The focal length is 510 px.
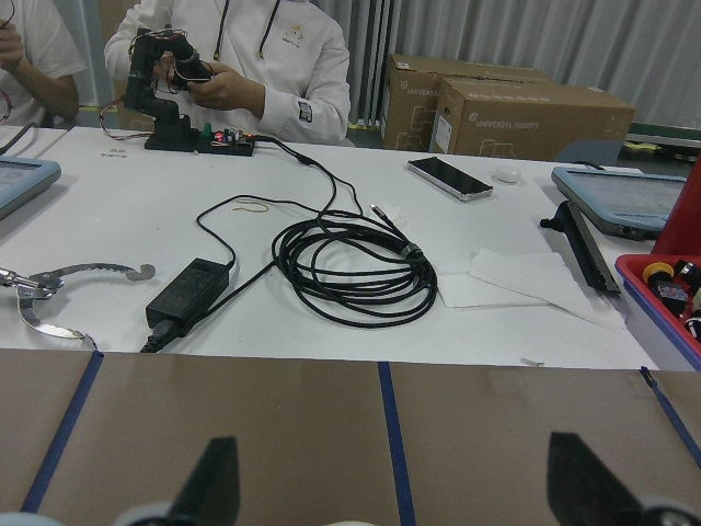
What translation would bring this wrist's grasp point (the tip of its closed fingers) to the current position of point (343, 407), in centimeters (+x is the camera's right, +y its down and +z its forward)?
(-1.9, 5.6, 24.2)

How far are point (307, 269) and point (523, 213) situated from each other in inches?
16.68

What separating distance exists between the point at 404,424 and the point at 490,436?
0.07m

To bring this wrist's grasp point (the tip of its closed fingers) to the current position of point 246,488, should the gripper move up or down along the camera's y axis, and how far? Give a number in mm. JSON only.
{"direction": "down", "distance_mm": 92}

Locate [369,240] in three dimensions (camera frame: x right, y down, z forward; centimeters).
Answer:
(2.5, -3.3, 74.7)

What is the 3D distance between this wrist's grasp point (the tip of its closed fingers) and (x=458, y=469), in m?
0.23

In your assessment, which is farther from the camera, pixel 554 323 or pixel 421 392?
pixel 554 323

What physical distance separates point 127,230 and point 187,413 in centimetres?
41.6

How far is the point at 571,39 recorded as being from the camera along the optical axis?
3125 millimetres

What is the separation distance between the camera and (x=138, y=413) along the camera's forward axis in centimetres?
37.8

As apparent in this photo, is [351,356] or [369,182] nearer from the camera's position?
[351,356]

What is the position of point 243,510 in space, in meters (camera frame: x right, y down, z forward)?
(-0.070, 0.159, 0.327)

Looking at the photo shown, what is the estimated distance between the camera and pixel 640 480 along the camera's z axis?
374 mm

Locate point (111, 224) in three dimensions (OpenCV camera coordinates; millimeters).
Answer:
(-344, -55, 724)

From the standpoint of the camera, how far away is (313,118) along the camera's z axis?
4.143ft

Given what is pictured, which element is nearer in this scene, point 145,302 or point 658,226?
point 145,302

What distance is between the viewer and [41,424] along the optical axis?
0.36 meters

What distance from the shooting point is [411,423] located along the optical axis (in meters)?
0.40

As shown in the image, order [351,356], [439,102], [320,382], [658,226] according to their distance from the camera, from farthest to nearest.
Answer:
[439,102], [658,226], [351,356], [320,382]

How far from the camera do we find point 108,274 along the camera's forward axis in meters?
0.63

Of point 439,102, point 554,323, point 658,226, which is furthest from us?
point 439,102

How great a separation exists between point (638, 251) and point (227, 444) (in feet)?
2.67

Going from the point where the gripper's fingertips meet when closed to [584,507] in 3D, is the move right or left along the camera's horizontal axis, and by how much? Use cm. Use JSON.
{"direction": "right", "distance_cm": 4.4}

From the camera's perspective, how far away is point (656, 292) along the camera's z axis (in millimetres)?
665

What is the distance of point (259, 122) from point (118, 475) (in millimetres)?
1004

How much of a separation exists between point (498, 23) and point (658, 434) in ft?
10.27

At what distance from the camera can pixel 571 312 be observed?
0.66 meters
